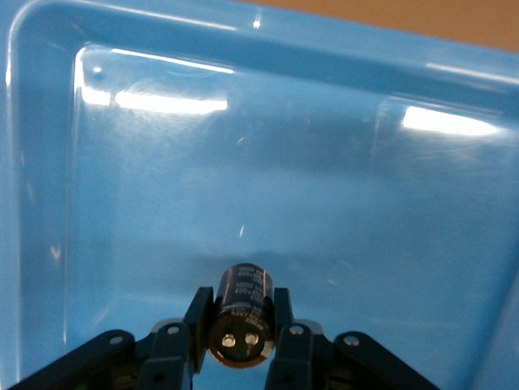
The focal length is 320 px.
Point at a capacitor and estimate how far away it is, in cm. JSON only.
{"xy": [242, 314], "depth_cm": 12.6}
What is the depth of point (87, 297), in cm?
20.6
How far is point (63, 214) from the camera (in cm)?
19.1
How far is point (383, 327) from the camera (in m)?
0.21
